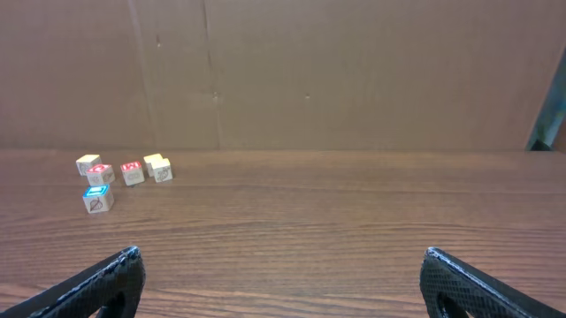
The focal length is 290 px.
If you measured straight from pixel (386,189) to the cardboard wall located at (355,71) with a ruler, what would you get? 24.1 centimeters
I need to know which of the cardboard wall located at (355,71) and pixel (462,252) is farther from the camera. the cardboard wall located at (355,71)
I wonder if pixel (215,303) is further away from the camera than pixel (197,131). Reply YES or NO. NO
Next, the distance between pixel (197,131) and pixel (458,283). 61.8 centimeters
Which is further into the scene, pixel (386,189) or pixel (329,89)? pixel (329,89)
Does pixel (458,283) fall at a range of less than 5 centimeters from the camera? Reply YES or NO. NO
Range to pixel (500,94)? 56.7 centimeters
